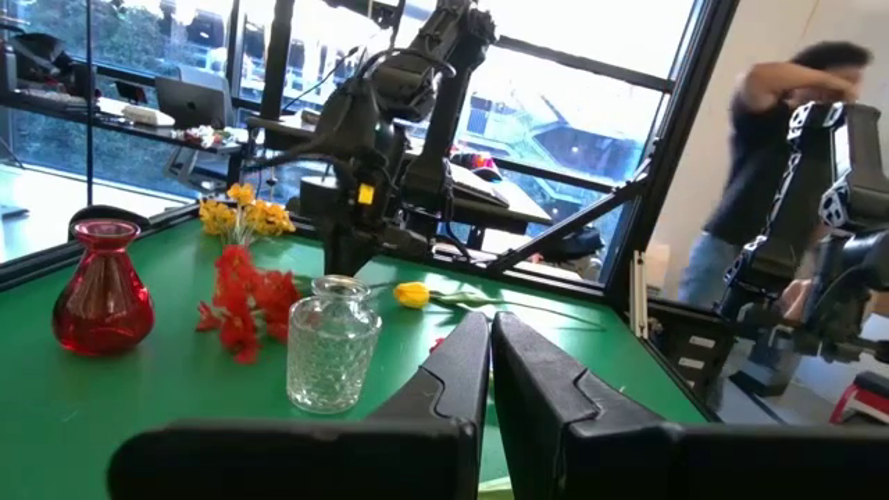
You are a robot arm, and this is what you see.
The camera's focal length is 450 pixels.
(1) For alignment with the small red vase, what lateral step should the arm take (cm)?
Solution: left: 28.7cm
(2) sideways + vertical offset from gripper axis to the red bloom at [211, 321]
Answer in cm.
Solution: left: 24.9cm, down: 16.0cm
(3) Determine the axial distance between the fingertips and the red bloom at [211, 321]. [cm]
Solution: 30.1cm
